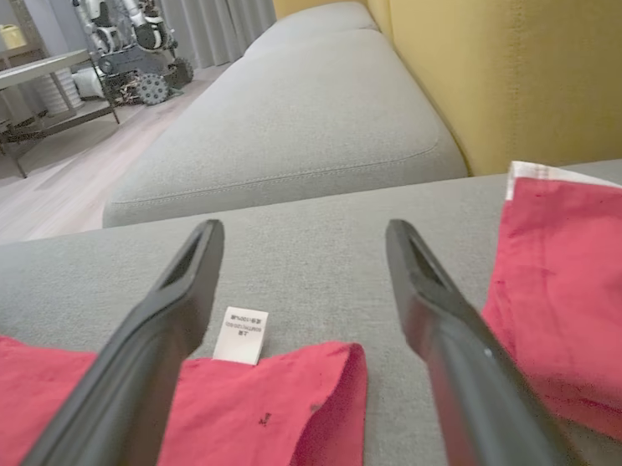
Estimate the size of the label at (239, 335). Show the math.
Physical size ≈ 3.3 cm
Opposite edges: (235, 361), (245, 309)
Apparent size = sqrt((245 - 235)^2 + (361 - 309)^2) = 53 px
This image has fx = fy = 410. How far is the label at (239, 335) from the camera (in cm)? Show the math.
Distance from the camera = focal length * physical size / apparent size = 410 * 3.3 / 53 = 25.5 cm
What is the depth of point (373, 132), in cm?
60.9
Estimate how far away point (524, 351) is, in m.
0.157
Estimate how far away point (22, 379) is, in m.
0.257
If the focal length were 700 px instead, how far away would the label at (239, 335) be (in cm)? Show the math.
Distance from the camera = focal length * physical size / apparent size = 700 * 3.3 / 53 = 43.6 cm
